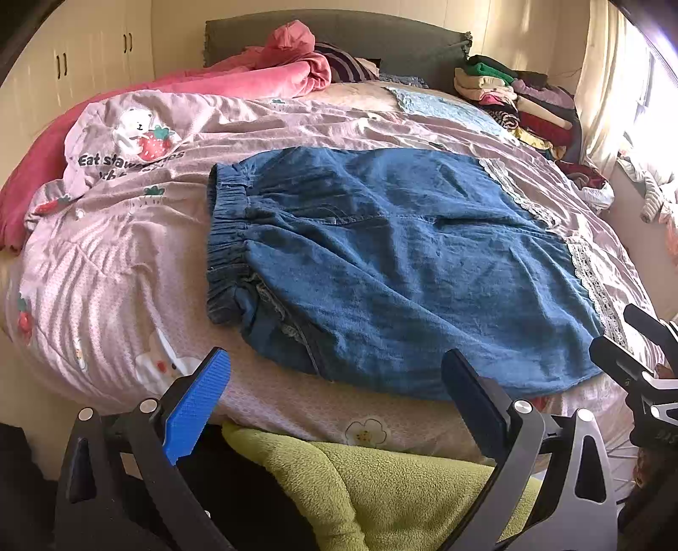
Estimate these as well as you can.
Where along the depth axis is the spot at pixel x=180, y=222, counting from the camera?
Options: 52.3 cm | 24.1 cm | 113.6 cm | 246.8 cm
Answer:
24.1 cm
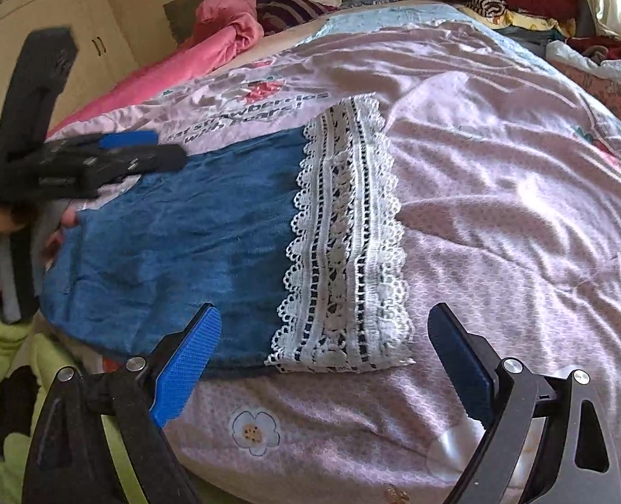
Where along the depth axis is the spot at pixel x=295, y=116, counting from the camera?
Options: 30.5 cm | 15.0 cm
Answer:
30.5 cm
